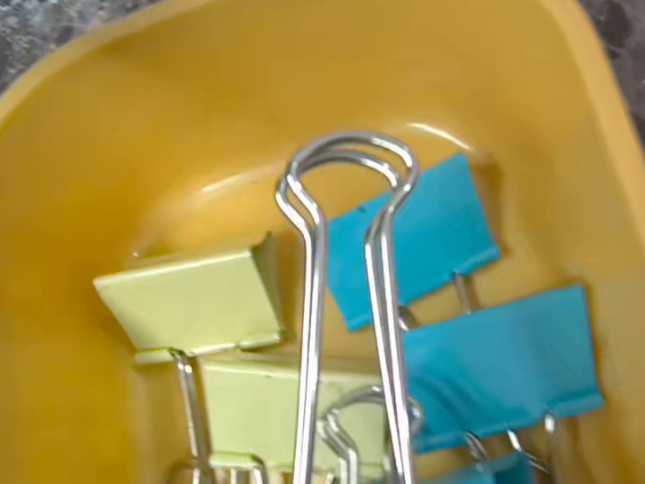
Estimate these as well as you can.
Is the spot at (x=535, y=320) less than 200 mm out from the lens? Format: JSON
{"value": true}
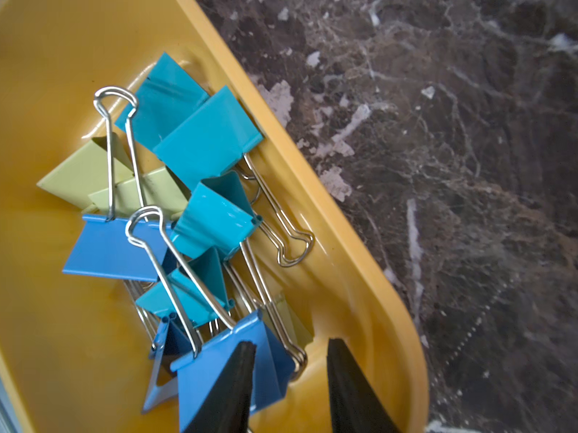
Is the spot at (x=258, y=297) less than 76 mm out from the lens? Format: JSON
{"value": false}
